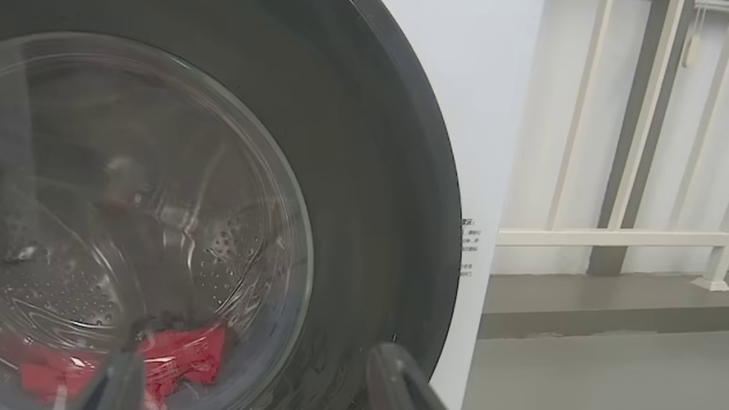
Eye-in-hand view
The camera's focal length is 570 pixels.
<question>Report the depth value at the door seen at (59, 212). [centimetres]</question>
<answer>40.2 cm</answer>
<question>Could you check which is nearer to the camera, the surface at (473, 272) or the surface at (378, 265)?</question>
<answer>the surface at (378, 265)</answer>
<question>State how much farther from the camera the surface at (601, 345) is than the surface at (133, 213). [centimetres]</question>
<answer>104.6 cm</answer>
